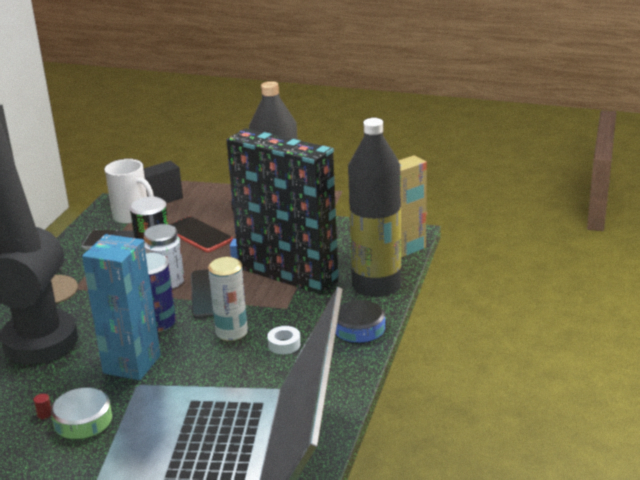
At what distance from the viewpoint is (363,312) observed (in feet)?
5.555

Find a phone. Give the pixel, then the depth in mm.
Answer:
(201, 234), 2008 mm

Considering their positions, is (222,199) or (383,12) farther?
(383,12)

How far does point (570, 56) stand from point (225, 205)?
2.369 m

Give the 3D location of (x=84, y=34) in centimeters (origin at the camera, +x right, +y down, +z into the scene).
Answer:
(-110.0, -96.0, 480.7)

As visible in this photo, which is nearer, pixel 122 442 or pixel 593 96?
pixel 122 442

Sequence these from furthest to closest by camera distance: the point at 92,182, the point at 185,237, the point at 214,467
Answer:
1. the point at 92,182
2. the point at 185,237
3. the point at 214,467

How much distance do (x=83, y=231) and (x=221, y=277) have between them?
1.752 ft

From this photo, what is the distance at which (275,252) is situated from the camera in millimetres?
1829

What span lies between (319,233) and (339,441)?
0.413m

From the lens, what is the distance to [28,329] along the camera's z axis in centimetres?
166.0

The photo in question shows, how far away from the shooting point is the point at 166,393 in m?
1.564

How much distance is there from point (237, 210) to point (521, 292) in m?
1.365

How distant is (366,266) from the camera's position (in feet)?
5.813

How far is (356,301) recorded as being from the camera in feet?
5.654

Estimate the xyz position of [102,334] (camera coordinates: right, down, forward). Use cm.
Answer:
(-33.7, 14.6, 159.5)

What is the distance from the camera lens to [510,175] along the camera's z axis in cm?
364.6

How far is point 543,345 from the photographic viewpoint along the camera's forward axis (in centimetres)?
273.9
